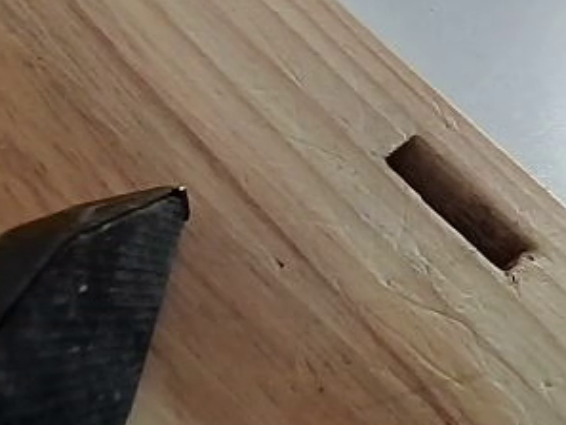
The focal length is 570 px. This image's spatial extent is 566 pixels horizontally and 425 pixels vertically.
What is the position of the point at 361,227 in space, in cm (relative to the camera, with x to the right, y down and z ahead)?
(1.5, 0.3, 11.3)

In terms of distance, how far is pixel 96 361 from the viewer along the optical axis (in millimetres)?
79

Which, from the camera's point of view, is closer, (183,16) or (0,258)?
(0,258)

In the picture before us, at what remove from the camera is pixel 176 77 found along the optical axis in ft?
0.40

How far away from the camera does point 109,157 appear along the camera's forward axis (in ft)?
0.33

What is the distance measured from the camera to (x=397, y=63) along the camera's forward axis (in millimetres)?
128

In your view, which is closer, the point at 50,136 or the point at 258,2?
the point at 50,136

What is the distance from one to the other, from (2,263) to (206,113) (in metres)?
0.06

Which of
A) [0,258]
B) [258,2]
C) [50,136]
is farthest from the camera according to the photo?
[258,2]

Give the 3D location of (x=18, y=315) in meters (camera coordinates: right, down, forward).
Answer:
(-0.026, 0.010, 0.066)

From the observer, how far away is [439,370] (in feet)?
0.34

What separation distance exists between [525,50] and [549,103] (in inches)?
0.87

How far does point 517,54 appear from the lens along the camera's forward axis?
17.4cm

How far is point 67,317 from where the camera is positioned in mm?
73

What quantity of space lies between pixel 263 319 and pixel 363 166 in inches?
1.49

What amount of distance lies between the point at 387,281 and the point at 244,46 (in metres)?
0.06

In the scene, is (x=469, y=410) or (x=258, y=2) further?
(x=258, y=2)

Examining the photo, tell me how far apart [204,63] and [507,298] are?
79 mm

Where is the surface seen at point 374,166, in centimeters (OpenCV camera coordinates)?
(1.9, -1.0, 12.1)

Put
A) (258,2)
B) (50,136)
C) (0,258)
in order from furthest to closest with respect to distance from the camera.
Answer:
(258,2) > (50,136) > (0,258)

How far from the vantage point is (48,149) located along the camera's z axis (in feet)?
0.33

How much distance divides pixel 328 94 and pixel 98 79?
45mm

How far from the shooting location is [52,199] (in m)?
0.10
